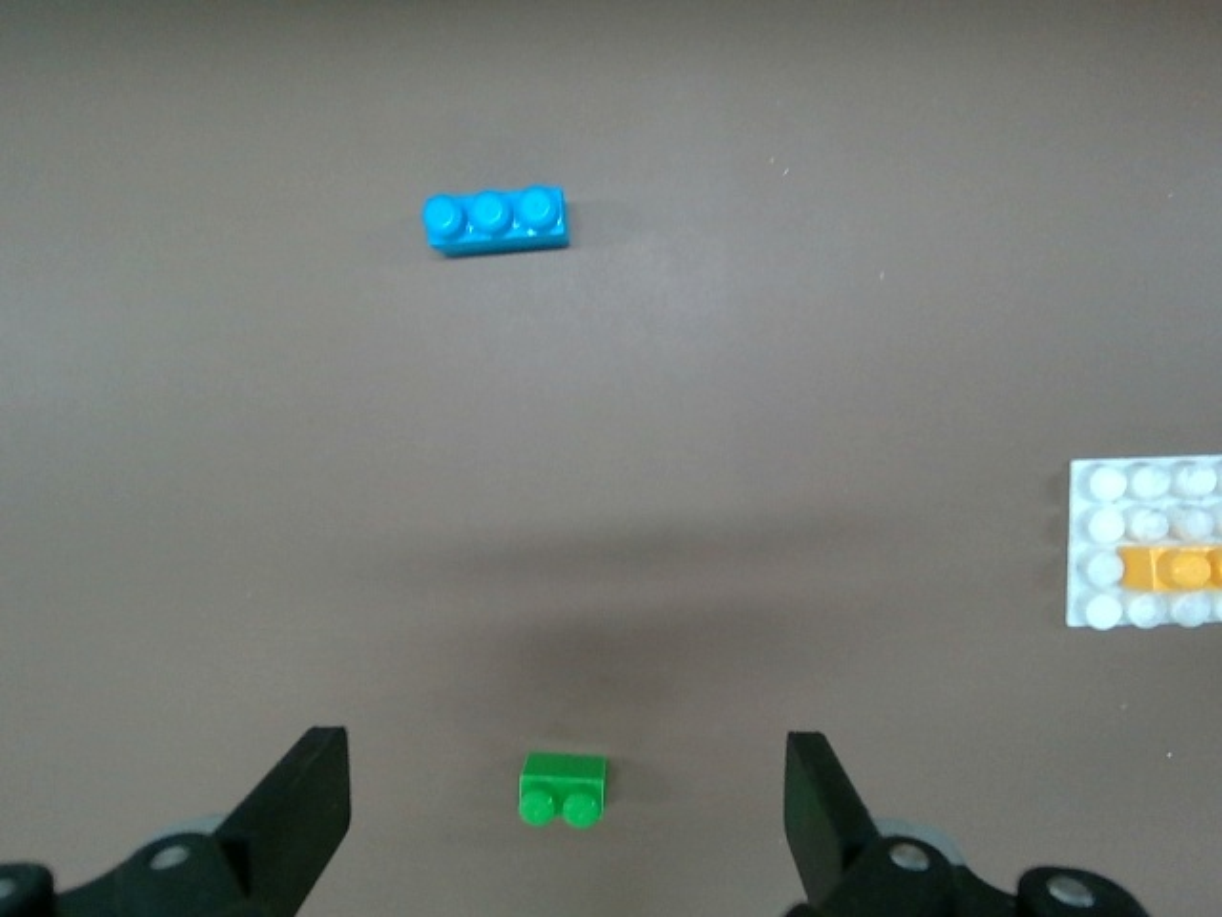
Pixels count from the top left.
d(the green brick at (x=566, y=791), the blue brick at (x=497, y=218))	41 centimetres
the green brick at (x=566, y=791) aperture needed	6 centimetres
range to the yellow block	52 centimetres
